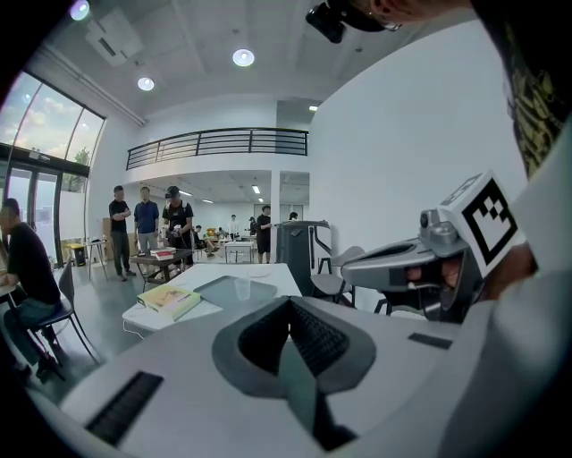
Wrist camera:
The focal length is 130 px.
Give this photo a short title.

Gripper's view of a busy open workspace

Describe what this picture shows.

A fisheye view from a gripper looks across a bright, high-ceilinged room with white tables, chairs, several people standing or sitting, and a railed balcony above.

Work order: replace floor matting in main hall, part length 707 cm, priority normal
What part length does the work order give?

The work order gives a part length of 707 cm.

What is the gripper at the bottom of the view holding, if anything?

Nothing that can be seen.

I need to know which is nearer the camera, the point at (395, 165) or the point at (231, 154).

point at (395, 165)

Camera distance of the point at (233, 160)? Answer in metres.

3.08

